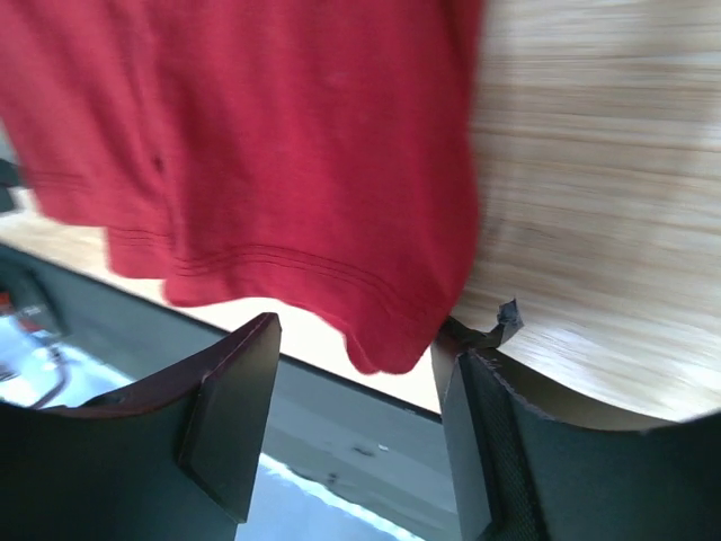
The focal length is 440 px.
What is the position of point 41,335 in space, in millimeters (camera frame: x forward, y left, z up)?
(402, 296, -60)

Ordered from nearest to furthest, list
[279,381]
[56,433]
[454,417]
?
[56,433] < [454,417] < [279,381]

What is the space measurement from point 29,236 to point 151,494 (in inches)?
12.35

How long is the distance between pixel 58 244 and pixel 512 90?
29.6cm

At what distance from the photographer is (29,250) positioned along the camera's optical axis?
0.318m

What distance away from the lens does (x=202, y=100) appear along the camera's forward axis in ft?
0.422

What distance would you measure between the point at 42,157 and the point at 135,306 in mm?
101

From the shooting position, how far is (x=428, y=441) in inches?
7.37

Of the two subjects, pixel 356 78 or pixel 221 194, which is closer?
pixel 356 78

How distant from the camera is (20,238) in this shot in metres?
0.313

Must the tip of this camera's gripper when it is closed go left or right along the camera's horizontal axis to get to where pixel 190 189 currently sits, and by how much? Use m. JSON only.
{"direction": "left", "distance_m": 0.051}

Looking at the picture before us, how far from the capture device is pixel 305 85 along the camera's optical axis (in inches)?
4.37

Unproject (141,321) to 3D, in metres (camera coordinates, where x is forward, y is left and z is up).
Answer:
(0.278, 0.140, -0.033)

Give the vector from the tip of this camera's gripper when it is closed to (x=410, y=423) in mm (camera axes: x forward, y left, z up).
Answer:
(38, -23, -47)

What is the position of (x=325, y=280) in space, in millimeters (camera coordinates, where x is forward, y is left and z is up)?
(141, 12, -3)

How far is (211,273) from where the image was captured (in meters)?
0.149

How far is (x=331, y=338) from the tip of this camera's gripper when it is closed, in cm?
3.8

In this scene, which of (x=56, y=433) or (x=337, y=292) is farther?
(x=337, y=292)

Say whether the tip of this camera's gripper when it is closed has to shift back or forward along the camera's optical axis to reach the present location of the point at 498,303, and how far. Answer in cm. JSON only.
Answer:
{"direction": "back", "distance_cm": 1.9}

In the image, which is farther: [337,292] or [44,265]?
[44,265]

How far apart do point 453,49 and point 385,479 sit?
20.0 cm

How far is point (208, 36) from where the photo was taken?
4.67 inches

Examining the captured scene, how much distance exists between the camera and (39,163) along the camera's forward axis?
8.06 inches

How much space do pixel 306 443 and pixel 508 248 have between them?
179mm

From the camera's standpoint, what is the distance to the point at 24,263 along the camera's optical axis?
33.4 centimetres

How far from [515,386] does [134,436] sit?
6.6cm

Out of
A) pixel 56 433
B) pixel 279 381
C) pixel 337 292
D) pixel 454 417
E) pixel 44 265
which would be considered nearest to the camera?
pixel 56 433
